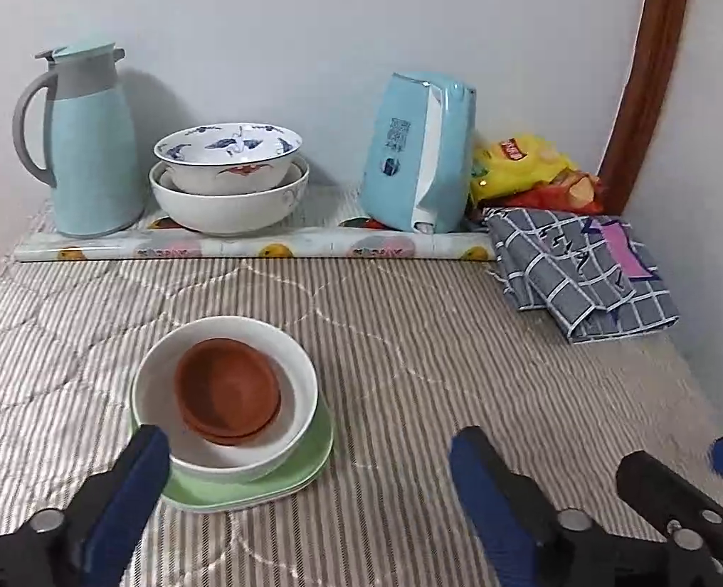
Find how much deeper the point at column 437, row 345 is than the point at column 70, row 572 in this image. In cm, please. About 37.3 centimetres
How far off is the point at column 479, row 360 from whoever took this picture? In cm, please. About 42.2 centimetres
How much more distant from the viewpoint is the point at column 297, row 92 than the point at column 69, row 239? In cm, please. About 10.5 centimetres
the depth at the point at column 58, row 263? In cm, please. About 43.0 centimetres
